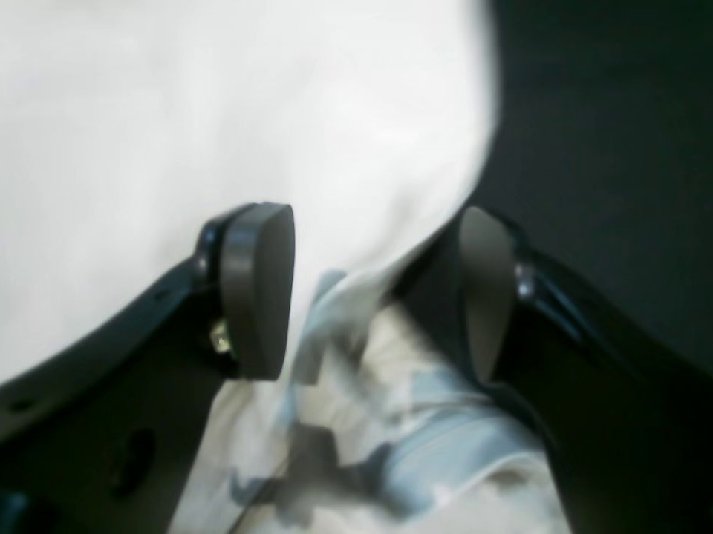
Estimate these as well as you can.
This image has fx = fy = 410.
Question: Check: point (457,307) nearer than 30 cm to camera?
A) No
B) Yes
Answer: B) Yes

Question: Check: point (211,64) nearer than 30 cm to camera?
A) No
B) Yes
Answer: B) Yes

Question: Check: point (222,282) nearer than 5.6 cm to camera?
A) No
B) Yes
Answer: A) No

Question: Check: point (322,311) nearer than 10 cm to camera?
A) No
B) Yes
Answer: A) No

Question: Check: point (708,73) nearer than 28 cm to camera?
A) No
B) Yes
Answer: B) Yes

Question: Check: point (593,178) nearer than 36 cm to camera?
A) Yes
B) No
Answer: A) Yes

